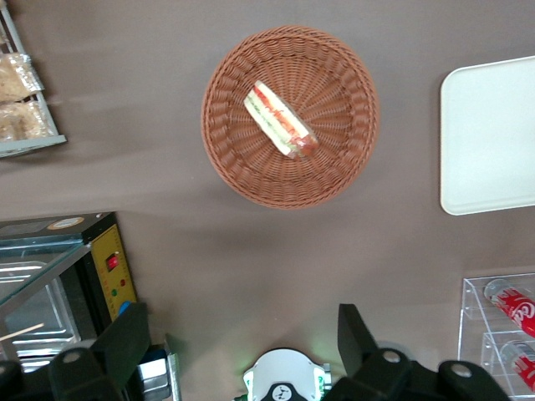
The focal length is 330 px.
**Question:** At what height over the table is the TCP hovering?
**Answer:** 466 mm

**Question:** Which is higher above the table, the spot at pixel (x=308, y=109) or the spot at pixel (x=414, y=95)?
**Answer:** The spot at pixel (x=308, y=109)

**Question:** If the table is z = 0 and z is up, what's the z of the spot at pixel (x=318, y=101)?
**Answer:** 16 mm

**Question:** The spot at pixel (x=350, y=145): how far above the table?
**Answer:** 24 mm

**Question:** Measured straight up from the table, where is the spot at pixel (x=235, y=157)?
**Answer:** 18 mm

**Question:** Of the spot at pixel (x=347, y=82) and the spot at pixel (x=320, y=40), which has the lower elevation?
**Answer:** The spot at pixel (x=347, y=82)

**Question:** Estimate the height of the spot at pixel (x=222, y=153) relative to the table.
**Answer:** 37 mm

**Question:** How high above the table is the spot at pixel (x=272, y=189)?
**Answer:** 30 mm

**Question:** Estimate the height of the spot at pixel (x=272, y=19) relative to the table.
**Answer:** 0 mm

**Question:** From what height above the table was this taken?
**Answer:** 605 mm

